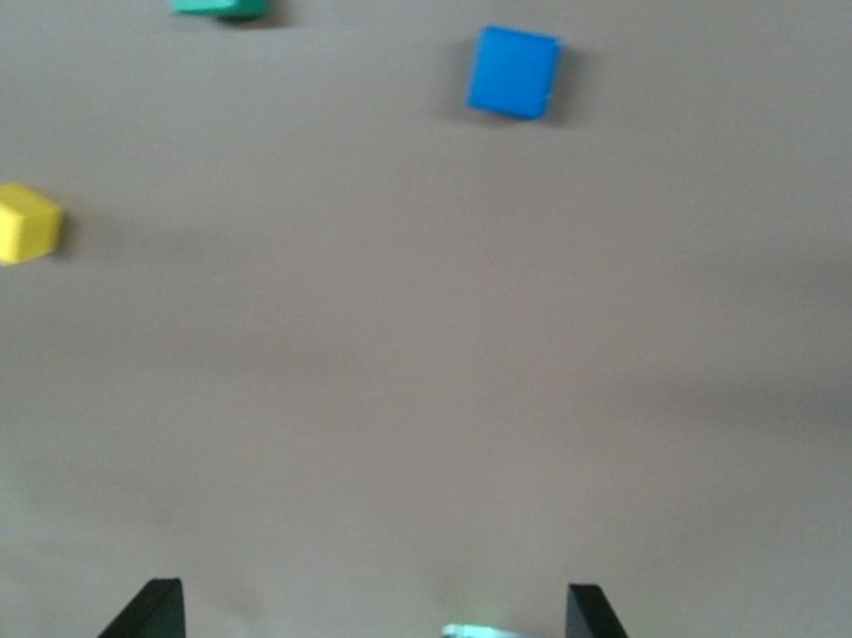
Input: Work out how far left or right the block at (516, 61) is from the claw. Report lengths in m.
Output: Right: 0.072 metres.
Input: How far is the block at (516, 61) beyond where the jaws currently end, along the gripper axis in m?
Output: 0.280 metres.
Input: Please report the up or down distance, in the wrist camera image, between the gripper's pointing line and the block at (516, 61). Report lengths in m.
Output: Up: 0.223 metres.
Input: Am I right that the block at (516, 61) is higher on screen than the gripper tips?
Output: Yes.
